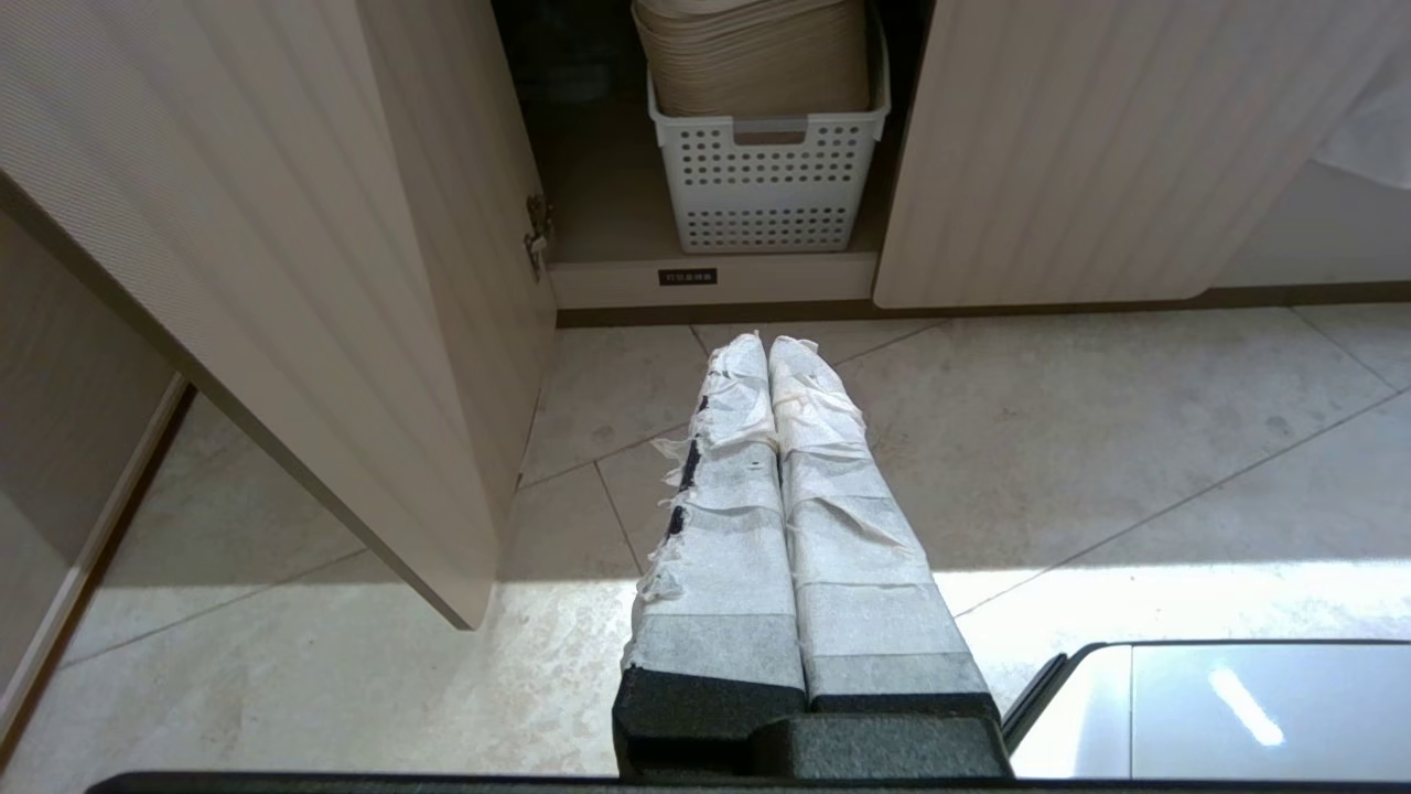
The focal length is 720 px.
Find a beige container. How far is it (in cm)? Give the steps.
Position in the image: (766, 56)
Opposite edges: (648, 58), (866, 58)
Size in the image = 866 - 648 = 218 px
True size ~ 23.2 cm
Distance = focal length * true size / size in the image = 720 * 23.2 / 218 = 76.6 cm
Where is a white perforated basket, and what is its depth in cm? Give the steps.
Position in the image: (766, 174)
Opposite edges: (668, 178), (882, 132)
Size in the image = sqrt((882 - 668)**2 + (178 - 132)**2) = 219 px
True size ~ 24.0 cm
Distance = focal length * true size / size in the image = 720 * 24.0 / 219 = 78.9 cm
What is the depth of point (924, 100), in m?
0.657
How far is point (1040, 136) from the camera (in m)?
0.689
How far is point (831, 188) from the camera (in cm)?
82.6
